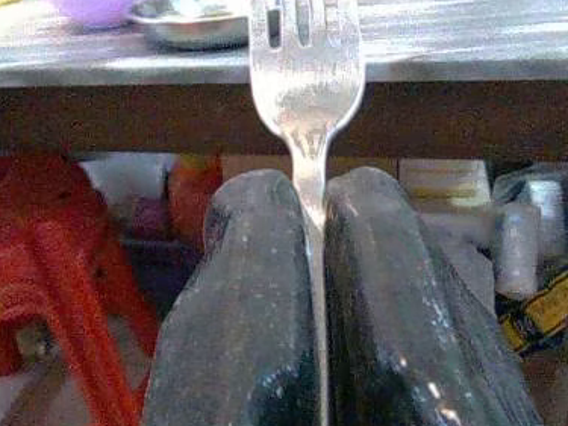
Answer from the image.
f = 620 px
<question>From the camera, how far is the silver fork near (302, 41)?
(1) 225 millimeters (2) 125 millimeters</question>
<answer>2</answer>
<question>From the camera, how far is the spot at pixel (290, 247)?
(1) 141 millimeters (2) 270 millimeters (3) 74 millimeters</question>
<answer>3</answer>
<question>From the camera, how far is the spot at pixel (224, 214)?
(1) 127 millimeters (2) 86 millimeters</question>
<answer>2</answer>
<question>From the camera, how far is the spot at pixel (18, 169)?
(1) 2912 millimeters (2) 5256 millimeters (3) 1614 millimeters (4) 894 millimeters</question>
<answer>4</answer>
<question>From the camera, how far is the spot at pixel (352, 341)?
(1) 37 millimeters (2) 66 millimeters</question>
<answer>2</answer>
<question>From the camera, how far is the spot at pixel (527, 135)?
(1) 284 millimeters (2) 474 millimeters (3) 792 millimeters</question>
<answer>2</answer>
